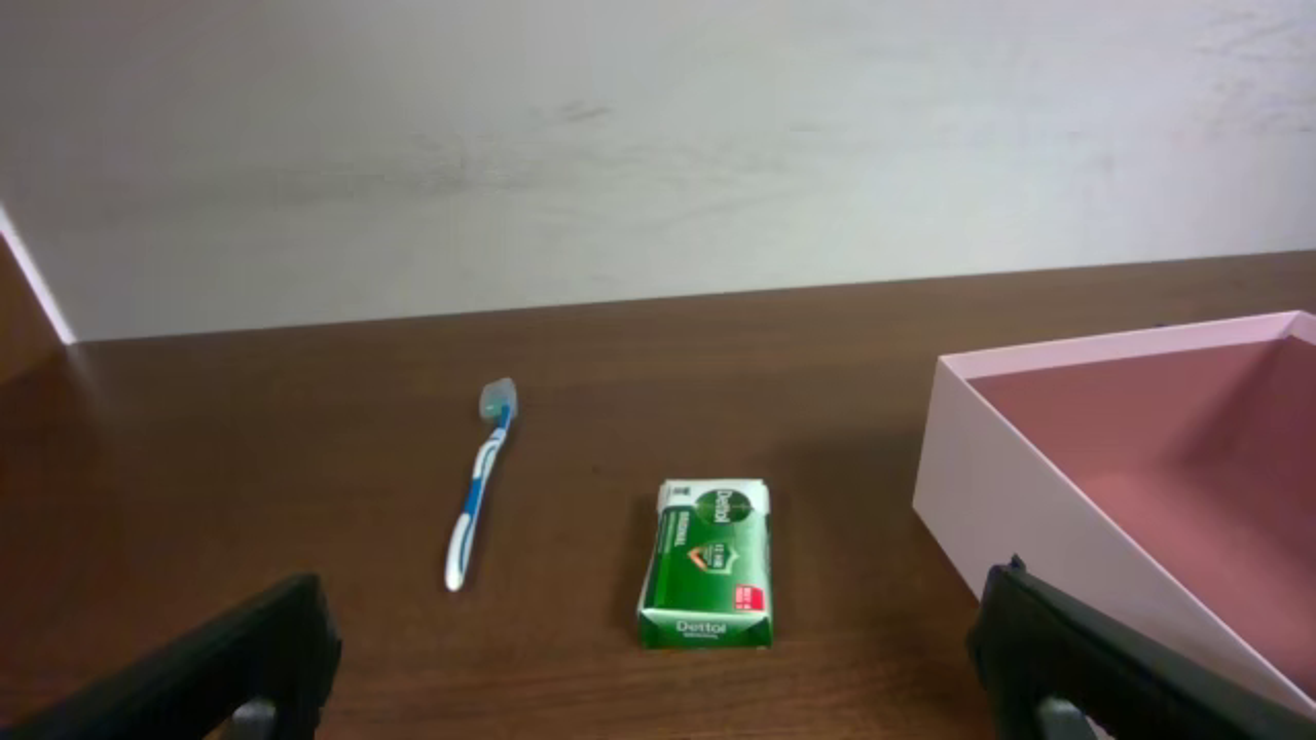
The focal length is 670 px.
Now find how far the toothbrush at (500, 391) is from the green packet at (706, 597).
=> Going straight from the green packet at (706, 597) to the toothbrush at (500, 391) covers 24.6 centimeters.
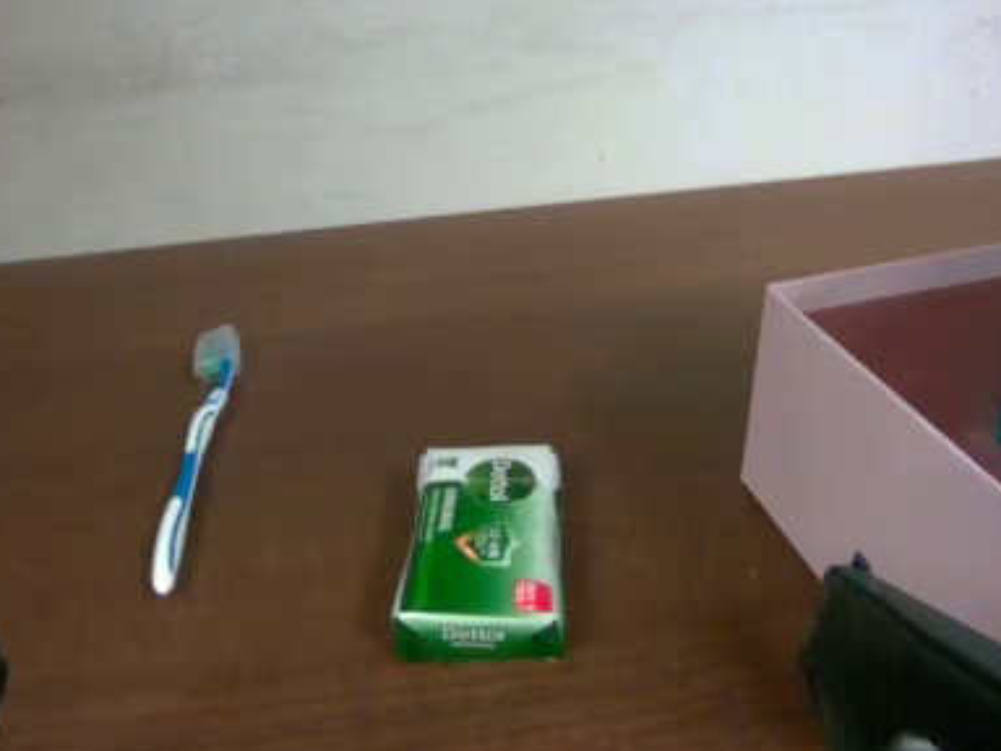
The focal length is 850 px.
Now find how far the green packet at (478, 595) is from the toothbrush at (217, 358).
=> Going straight from the toothbrush at (217, 358) to the green packet at (478, 595) covers 23.3 centimeters.
